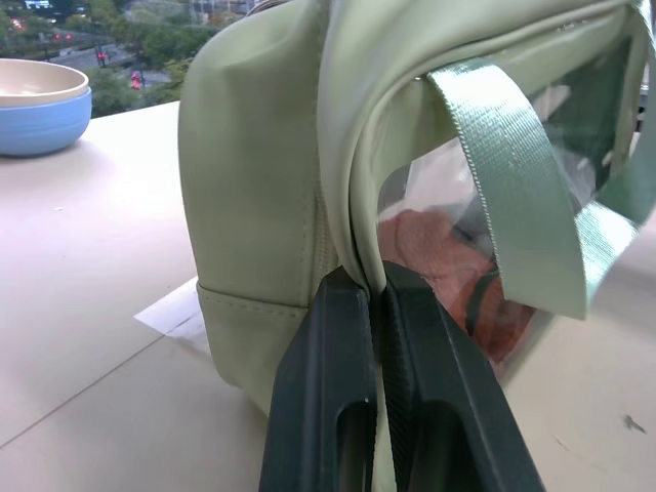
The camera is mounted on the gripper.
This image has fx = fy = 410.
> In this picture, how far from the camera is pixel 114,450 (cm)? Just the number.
15.8
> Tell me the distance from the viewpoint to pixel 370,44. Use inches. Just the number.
3.2
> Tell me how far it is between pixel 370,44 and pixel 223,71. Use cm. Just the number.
4.1
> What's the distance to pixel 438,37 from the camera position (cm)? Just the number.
8.4
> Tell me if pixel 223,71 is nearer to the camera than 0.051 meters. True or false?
false
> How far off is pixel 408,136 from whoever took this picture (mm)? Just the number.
94
